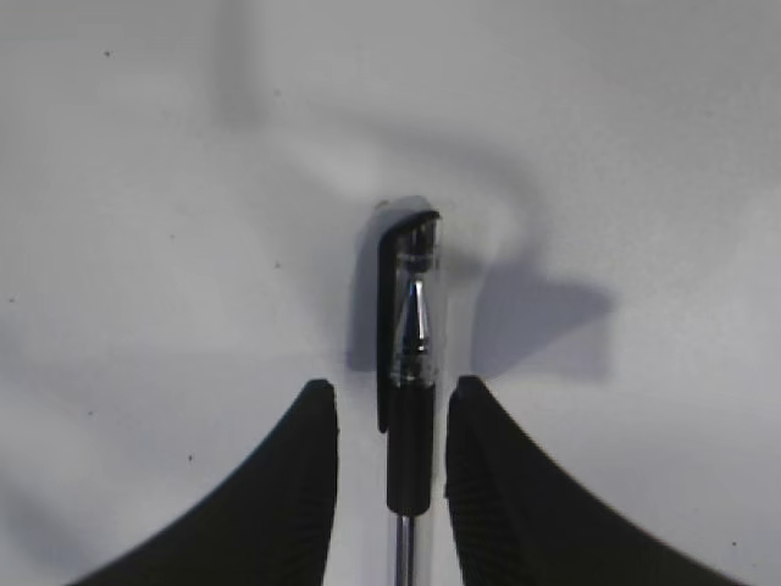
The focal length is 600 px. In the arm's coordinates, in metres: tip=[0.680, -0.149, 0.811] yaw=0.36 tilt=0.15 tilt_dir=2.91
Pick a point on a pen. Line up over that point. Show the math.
Pen: at (410, 403)
Spot straight below the gripper: (391, 373)
Error right in the picture ≈ 0.004 m
Error up in the picture ≈ -0.007 m
Picture right, in the arm's axes = (cos(yaw), sin(yaw)) = (cos(0.36), sin(0.36)) = (0.936, 0.352)
Picture up, in the arm's axes = (-sin(yaw), cos(yaw)) = (-0.352, 0.936)
Move = error right × picture right + error up × picture up = 0.004 × (0.936, 0.352) + (-0.007) × (-0.352, 0.936) = (0.006, -0.005) m
Target = tip + move = (0.680, -0.149) + (0.006, -0.005) = (0.686, -0.154) m
Length of the move = √(0.006² + (-0.005)²) = 0.008 m
Already lined up (within 0.02 m)? 0.008 < 0.02, so yes
